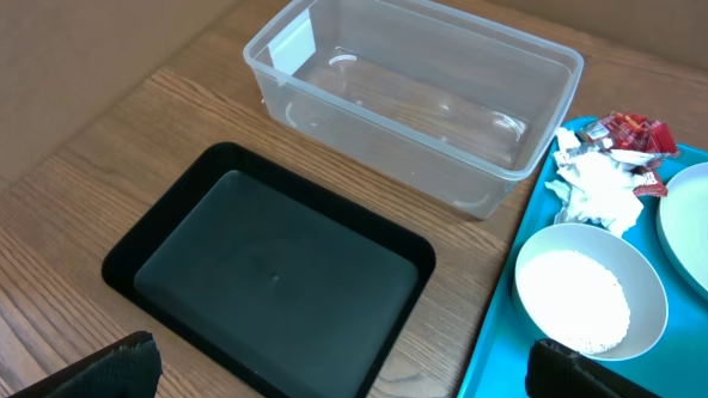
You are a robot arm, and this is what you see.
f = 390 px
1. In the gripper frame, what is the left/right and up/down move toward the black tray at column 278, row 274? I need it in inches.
left 2.6 inches, down 6.0 inches
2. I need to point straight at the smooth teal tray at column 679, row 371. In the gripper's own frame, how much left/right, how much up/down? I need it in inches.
right 11.4 inches, down 7.6 inches
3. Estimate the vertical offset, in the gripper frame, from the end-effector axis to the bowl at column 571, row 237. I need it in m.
down 0.105 metres
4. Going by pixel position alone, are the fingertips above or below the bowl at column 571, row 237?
below
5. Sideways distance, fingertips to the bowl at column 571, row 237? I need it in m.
right 0.212 metres
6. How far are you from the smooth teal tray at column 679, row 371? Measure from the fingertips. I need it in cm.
38.7 centimetres
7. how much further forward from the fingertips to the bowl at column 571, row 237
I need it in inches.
9.7 inches
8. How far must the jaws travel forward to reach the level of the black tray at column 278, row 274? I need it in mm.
254 millimetres
